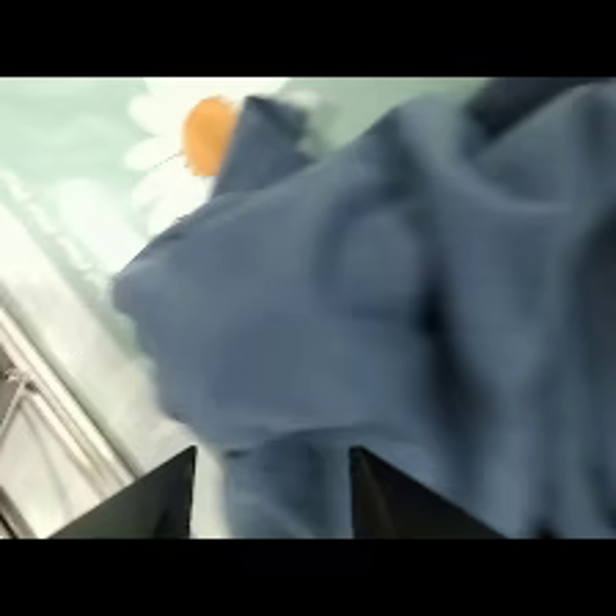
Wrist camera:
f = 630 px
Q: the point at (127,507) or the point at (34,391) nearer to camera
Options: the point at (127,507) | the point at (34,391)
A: the point at (127,507)
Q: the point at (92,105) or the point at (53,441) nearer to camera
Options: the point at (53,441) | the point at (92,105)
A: the point at (92,105)
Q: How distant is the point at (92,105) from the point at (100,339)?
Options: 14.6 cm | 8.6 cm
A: 14.6 cm
